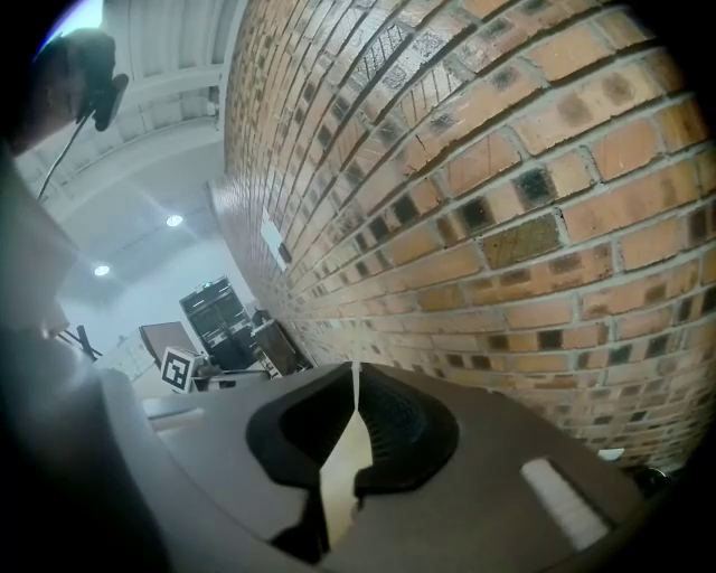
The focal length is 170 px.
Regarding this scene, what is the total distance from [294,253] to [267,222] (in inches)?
10.67

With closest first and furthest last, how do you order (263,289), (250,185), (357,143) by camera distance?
(357,143)
(250,185)
(263,289)

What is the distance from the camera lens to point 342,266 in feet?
1.67

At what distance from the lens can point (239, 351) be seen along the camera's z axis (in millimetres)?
4649

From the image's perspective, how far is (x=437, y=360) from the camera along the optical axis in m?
0.40

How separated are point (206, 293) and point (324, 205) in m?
6.33

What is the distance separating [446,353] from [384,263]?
0.27m

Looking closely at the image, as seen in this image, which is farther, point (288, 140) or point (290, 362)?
point (290, 362)

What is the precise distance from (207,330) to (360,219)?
644.5cm

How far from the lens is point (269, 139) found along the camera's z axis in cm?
45.5

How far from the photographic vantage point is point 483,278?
236 millimetres

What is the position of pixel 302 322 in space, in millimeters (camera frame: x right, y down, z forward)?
(-453, 362, 1344)

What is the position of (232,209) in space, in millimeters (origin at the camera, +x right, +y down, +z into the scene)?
(-1344, -750, 1499)

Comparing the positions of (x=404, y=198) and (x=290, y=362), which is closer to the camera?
(x=404, y=198)

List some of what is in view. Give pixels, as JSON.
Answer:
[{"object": "card", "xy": [356, 386]}]

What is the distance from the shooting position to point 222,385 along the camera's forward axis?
0.682 ft

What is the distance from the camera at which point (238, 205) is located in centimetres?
118.0

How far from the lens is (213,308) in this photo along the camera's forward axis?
450.9 cm
